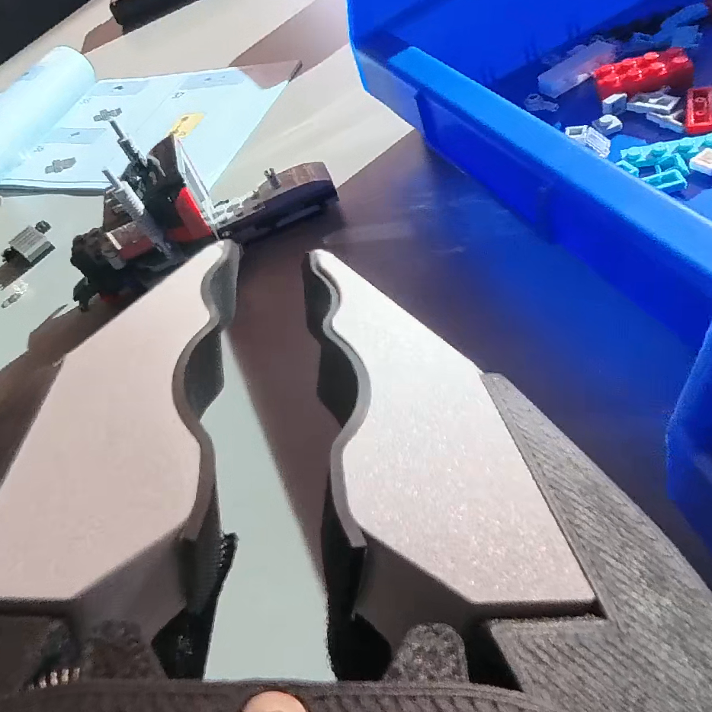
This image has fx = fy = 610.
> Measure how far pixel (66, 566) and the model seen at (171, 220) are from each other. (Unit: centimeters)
20.0
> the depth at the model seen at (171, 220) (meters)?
0.243
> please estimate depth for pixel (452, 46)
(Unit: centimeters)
28.0
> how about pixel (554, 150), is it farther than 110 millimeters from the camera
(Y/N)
Y
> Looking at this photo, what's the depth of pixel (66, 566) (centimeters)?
6.5
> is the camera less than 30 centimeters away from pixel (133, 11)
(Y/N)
N
